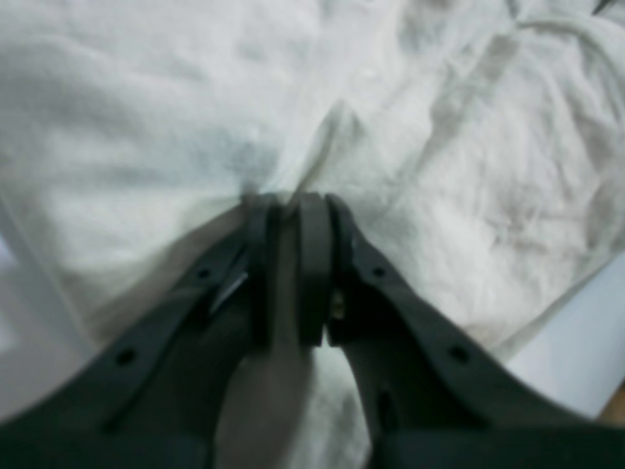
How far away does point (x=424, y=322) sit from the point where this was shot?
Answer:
Looks like 0.069 m.
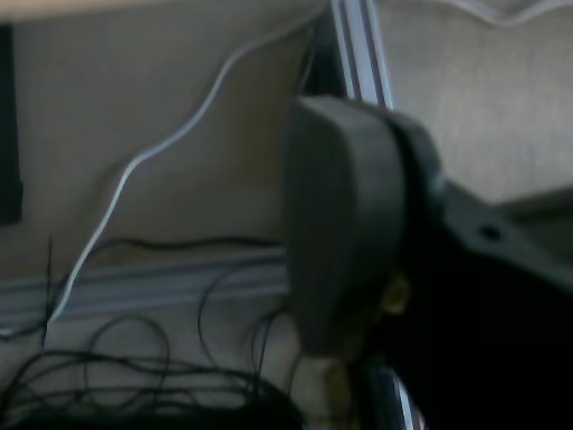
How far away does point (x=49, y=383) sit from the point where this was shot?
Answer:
Looks like 0.920 m.
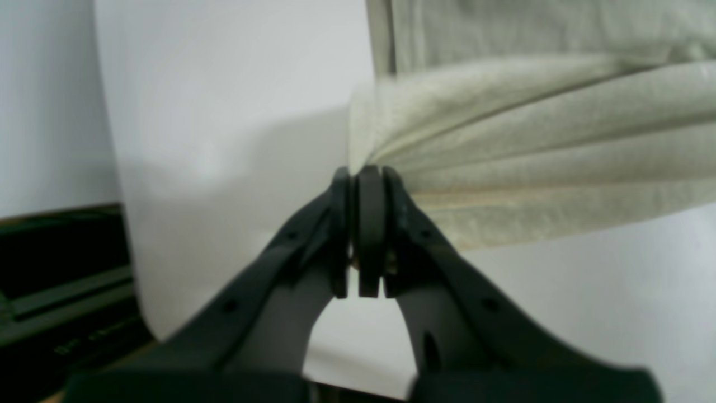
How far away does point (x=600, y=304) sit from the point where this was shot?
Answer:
Looks like 0.151 m.
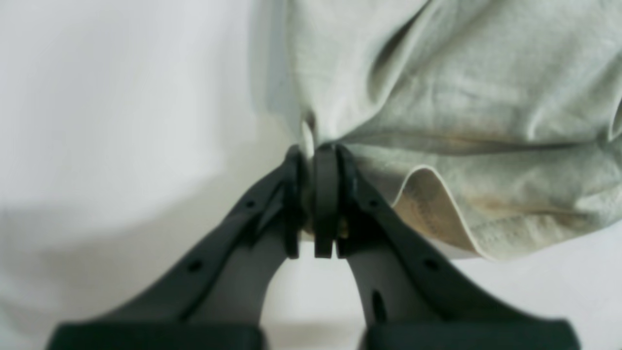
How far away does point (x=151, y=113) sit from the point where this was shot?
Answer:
Looks like 0.143 m.
